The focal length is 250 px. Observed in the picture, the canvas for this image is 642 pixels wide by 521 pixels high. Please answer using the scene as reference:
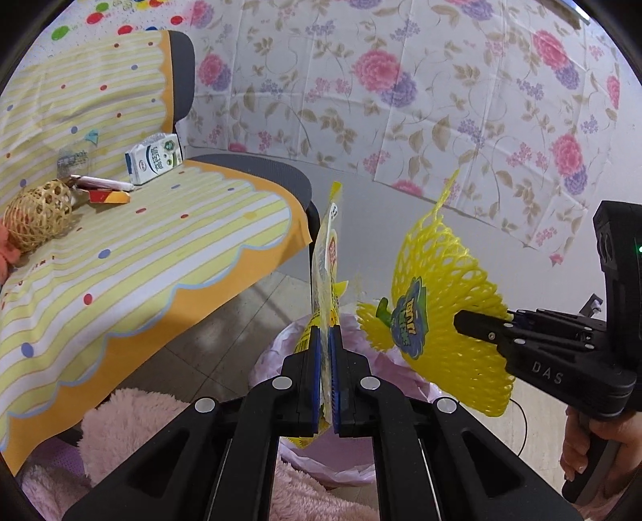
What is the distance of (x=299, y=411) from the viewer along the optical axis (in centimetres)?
6.8

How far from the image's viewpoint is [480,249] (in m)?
0.549

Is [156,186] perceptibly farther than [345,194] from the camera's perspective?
No

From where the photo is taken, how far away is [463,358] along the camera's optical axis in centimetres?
15.5

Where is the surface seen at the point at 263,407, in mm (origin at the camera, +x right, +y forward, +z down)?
(-18, 65, 40)

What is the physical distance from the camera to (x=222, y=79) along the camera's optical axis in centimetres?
50.6

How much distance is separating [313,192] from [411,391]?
530 mm

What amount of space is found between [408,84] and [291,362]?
0.568 m

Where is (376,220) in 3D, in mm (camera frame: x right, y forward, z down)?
(137, 623, -138)

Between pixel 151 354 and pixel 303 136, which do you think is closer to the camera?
pixel 151 354

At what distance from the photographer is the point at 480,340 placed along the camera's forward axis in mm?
142

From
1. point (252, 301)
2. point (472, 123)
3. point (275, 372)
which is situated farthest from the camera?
point (252, 301)

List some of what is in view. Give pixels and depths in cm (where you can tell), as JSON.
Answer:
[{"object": "yellow snack wrapper", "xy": [327, 257]}, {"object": "pink-lined trash bin", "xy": [385, 369], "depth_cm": 40.5}, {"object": "chair", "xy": [259, 172], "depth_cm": 33.5}, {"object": "woven ball", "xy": [36, 217]}, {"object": "milk carton", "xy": [153, 158], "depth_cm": 32.6}, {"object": "red wrapper", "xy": [106, 196]}]

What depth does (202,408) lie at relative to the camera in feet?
0.204

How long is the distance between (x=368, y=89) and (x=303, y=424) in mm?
593

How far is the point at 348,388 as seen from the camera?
77mm

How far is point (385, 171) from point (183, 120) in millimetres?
681

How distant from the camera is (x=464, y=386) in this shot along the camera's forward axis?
0.160 meters
